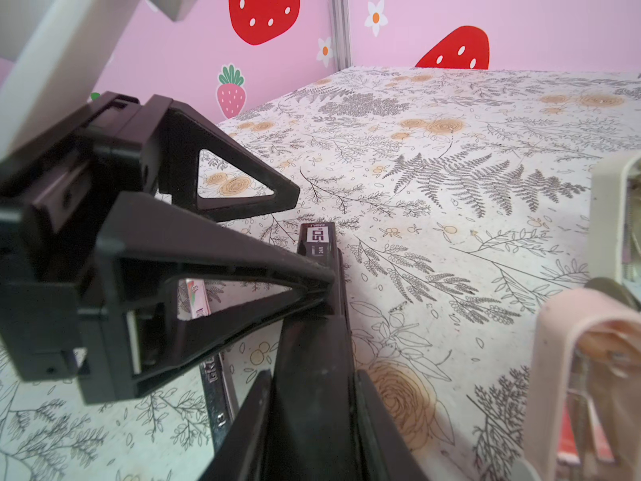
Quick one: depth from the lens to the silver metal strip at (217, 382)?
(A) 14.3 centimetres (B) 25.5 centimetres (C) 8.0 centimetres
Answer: (A)
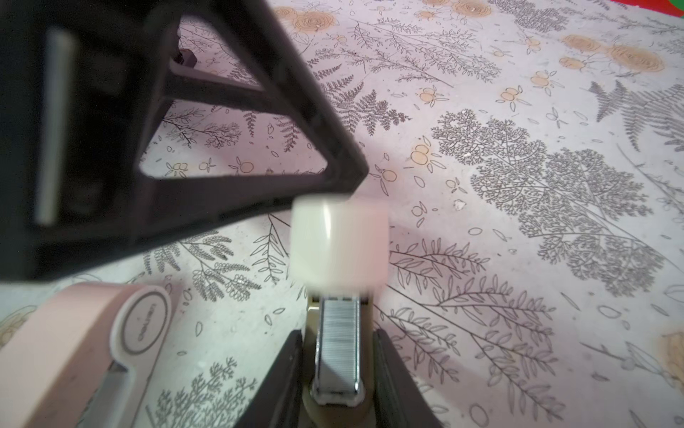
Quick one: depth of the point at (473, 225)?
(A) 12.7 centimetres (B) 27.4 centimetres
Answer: (A)
